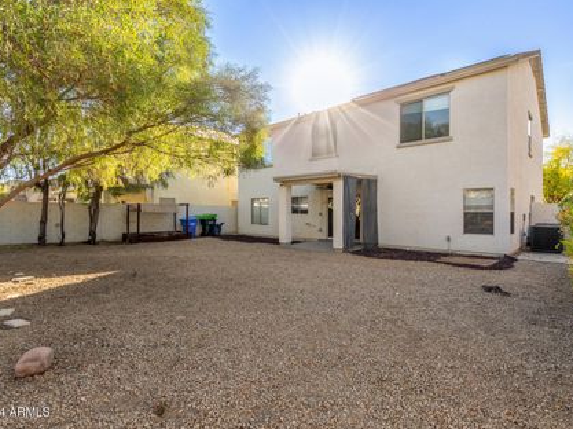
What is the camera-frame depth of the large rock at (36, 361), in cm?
285.0
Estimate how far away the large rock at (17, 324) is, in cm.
396.1
